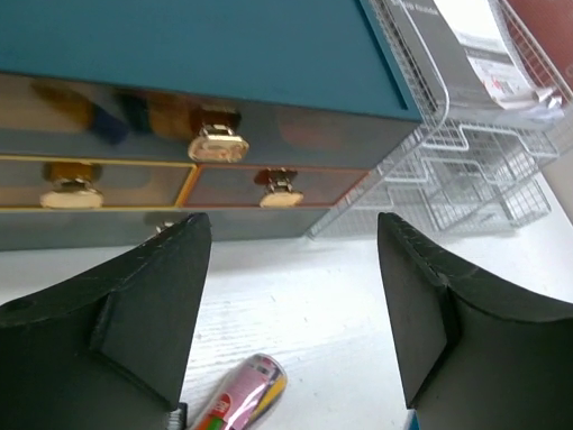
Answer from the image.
To line up with the drawer chest, should the gripper head left or head right?
Left
Up or down in the image: which way must the gold drawer handle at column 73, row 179 move to reach the drawer chest?
Up
From the camera's view, is my hand to the right of the gold drawer handle?
Yep
